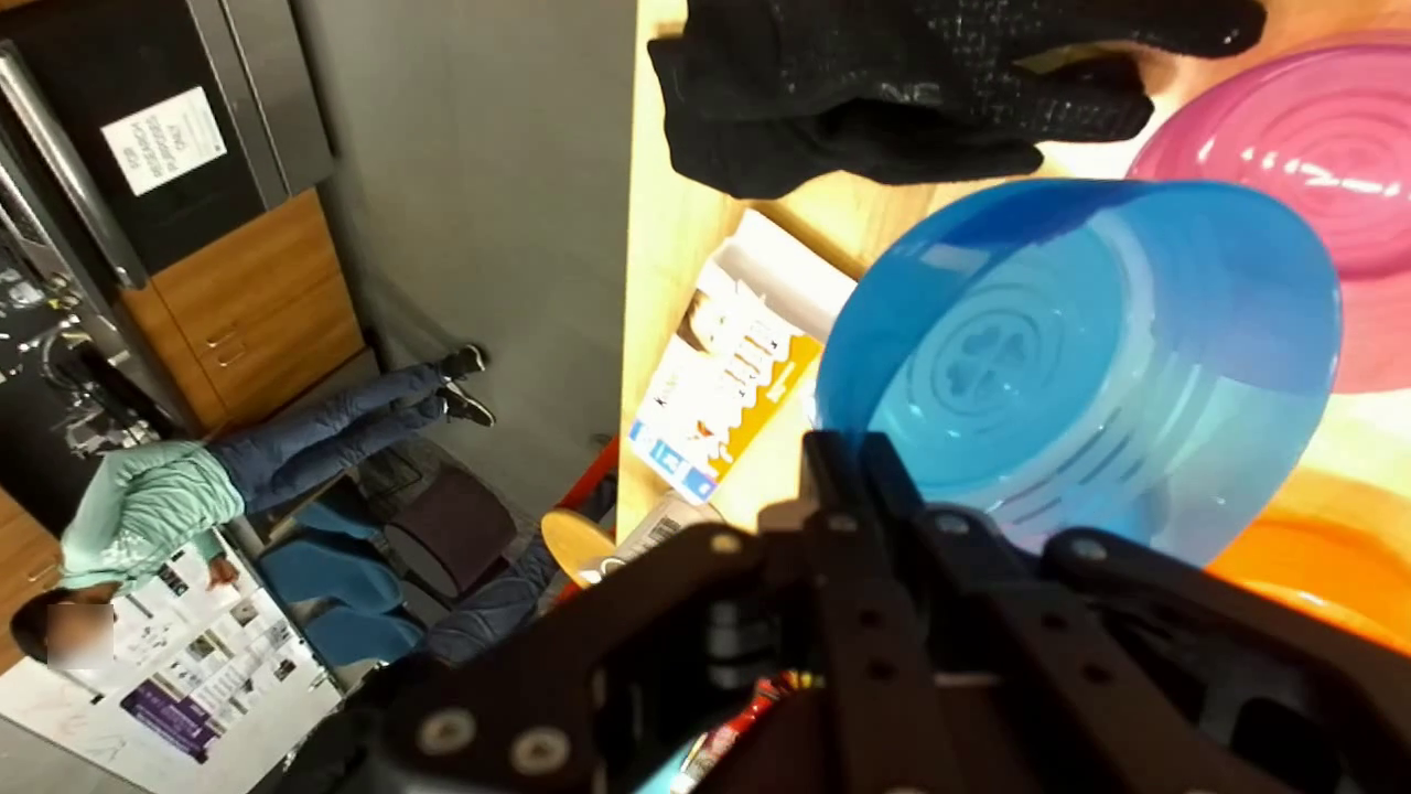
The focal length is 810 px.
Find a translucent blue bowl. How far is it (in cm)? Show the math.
Location: (998, 342)
Endpoints: (828, 340), (1332, 385)
Apparent span = √((1332 - 828)² + (385 - 340)²) = 506 px
Real span ≈ 11.6 cm
Depth = focal length × real span / apparent span = 810 × 11.6 / 506 = 18.6 cm
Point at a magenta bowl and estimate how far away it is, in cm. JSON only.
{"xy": [1312, 156], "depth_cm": 27.7}
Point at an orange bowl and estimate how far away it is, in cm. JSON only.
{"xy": [1334, 568], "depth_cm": 34.9}
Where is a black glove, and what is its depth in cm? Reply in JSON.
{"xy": [838, 100], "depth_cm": 31.4}
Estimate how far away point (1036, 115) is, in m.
0.290
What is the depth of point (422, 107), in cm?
239.6
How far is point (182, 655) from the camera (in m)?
5.225
